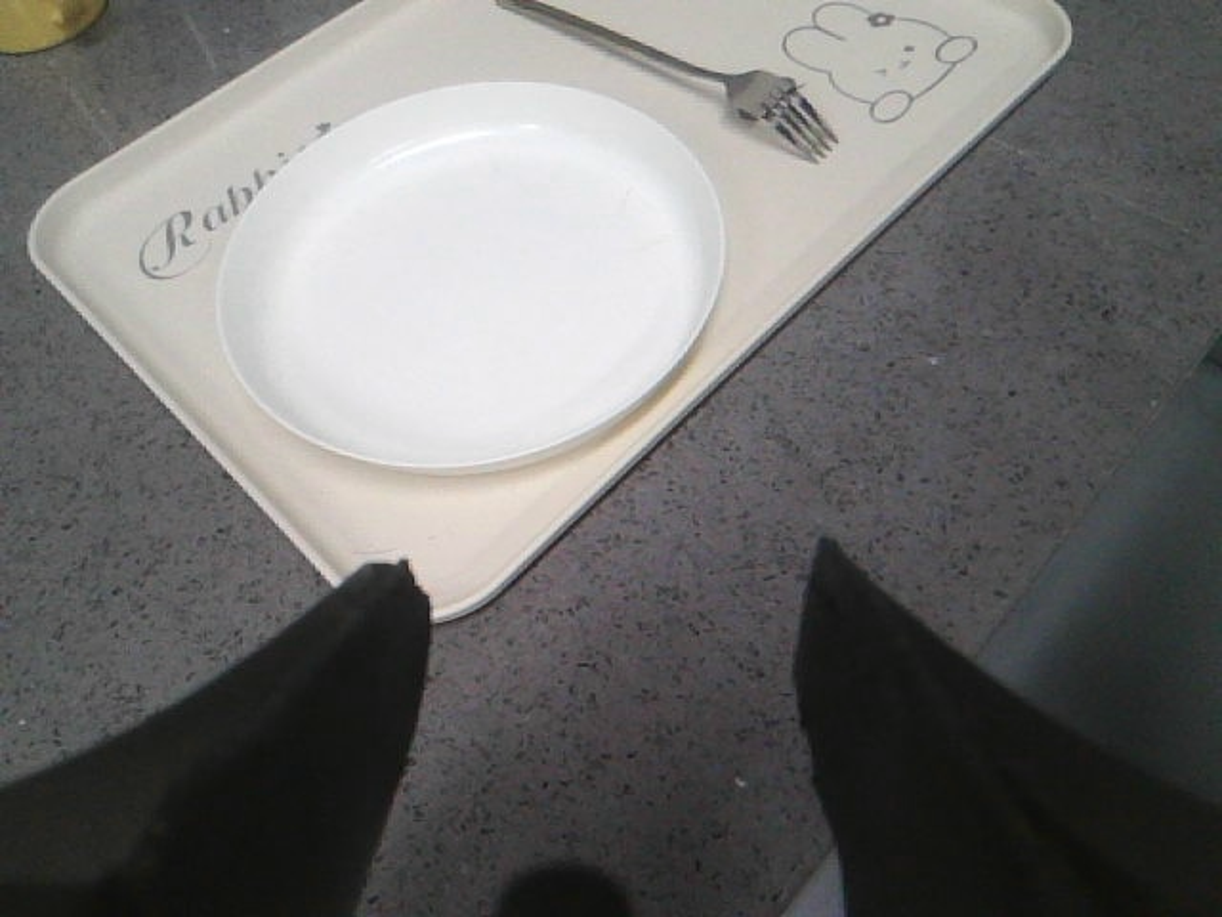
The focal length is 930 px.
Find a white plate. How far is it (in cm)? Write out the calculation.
Position in the image: (482, 268)
Endpoints: (220, 277), (720, 277)
Span in pixels = 720 − 220 = 500 px
True span ≈ 18.2 cm
Depth = focal length × true span ÷ span in pixels = 930 × 18.2 ÷ 500 = 33.9 cm
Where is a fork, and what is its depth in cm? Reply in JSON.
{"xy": [766, 96], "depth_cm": 38.3}
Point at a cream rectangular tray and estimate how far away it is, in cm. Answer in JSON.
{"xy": [919, 75], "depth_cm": 40.1}
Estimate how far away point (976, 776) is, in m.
0.076
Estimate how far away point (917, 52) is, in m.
0.408
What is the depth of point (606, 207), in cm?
36.9
